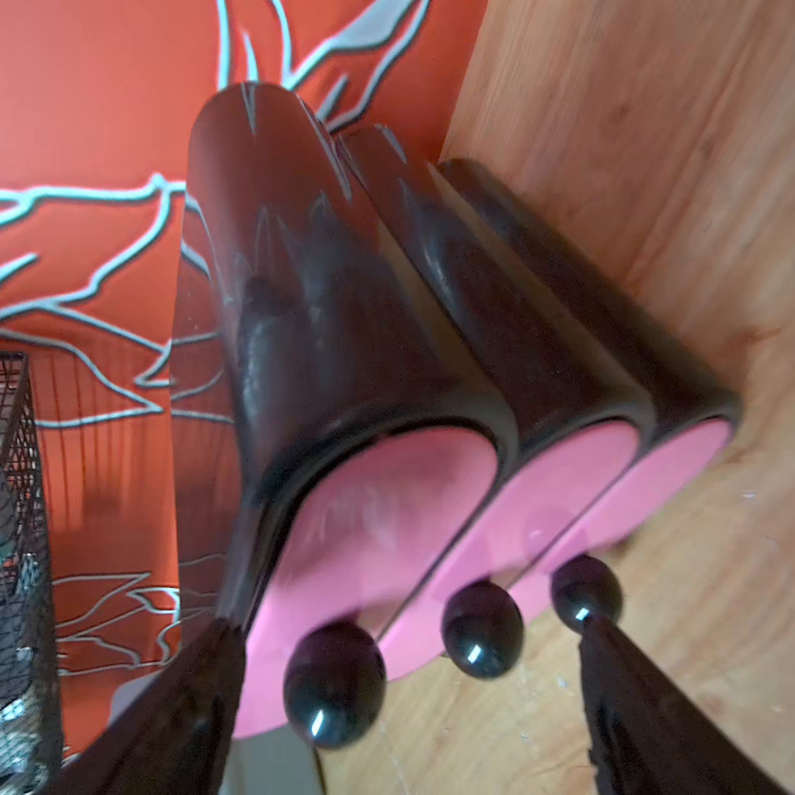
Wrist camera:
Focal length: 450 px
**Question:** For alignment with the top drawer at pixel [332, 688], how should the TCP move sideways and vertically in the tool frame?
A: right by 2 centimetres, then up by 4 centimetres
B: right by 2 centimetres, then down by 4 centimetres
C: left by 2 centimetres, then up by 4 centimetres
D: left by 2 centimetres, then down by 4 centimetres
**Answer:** D

